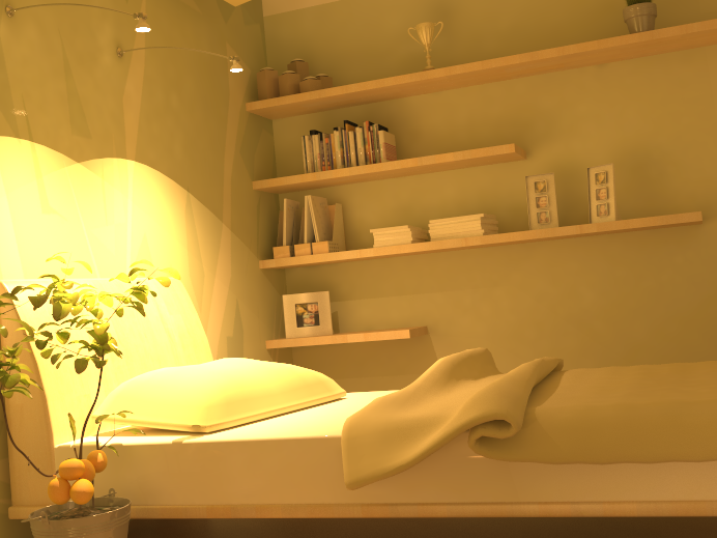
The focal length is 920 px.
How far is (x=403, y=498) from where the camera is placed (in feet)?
7.72

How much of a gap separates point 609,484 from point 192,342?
190cm

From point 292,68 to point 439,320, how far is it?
58.8 inches

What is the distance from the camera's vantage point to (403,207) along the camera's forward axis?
4.64m

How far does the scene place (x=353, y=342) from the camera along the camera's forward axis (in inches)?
187

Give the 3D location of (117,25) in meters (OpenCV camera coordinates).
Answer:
(-0.96, -0.97, 3.62)

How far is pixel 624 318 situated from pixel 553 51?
1.27m

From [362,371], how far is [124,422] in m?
2.06

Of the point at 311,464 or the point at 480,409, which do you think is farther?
the point at 311,464

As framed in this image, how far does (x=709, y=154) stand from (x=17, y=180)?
2.94m

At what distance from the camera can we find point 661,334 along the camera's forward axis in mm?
4213

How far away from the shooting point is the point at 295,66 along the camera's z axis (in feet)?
15.4

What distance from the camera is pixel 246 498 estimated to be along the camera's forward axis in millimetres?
2508

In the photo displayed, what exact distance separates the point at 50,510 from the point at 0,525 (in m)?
0.41

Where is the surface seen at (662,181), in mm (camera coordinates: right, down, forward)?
(1395, -400, 4210)

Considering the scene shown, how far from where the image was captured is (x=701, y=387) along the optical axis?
240cm

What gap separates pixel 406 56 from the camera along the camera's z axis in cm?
464

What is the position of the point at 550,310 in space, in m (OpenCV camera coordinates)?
(0.92, 0.20, 4.39)

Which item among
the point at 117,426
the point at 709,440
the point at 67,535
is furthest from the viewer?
the point at 117,426

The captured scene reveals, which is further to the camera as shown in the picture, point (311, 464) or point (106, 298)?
point (106, 298)

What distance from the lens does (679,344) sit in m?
4.19

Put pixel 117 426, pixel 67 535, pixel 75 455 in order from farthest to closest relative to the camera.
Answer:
pixel 117 426 > pixel 75 455 > pixel 67 535
